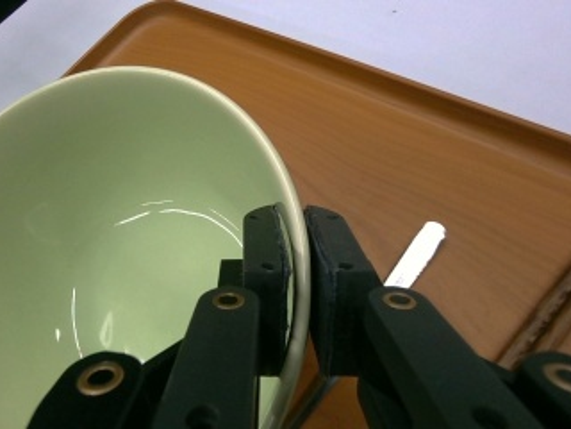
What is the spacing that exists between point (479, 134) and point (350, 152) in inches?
2.27

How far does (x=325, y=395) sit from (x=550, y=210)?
0.116 m

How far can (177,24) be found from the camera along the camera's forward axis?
0.286m

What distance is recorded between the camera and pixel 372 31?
23.6cm

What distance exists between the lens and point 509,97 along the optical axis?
0.193 meters

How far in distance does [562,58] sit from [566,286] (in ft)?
0.383

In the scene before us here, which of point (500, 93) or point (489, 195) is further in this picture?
point (500, 93)

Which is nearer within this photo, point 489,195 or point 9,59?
point 489,195

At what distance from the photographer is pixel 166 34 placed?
285 mm

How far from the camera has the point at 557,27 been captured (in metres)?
0.204

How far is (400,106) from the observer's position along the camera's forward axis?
202 millimetres

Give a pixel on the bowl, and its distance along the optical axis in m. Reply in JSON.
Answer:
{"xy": [84, 269], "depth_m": 0.131}

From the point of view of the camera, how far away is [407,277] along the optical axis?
162 mm

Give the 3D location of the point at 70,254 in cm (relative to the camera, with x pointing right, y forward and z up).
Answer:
(-7.4, 12.8, -1.4)

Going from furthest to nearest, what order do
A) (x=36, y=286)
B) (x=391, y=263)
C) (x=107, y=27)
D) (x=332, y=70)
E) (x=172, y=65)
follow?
(x=107, y=27)
(x=172, y=65)
(x=332, y=70)
(x=391, y=263)
(x=36, y=286)

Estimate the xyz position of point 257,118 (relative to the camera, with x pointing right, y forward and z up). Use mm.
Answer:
(-16, 224, 55)

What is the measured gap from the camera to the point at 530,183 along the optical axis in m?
0.169

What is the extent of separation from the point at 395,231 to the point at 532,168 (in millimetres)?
63
